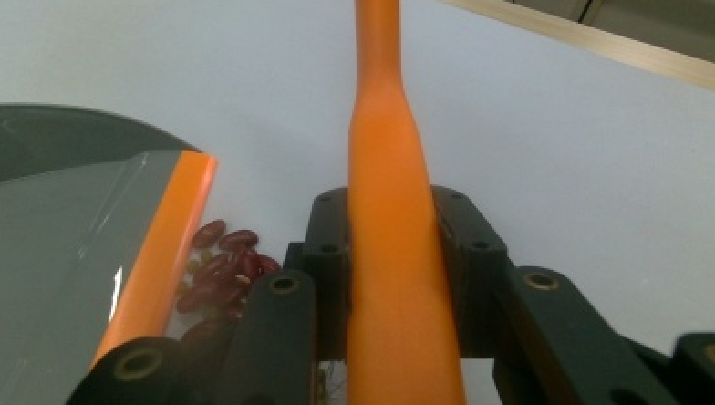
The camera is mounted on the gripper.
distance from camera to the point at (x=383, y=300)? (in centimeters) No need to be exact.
Around 8 centimeters
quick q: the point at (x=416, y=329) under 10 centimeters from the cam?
Yep
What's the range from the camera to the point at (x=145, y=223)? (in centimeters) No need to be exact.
Around 17 centimeters
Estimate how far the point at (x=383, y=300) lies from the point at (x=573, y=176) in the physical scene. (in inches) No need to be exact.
Around 7 inches
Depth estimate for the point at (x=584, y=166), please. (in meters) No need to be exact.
Around 0.22 meters
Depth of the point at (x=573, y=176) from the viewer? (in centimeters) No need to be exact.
Around 21 centimeters
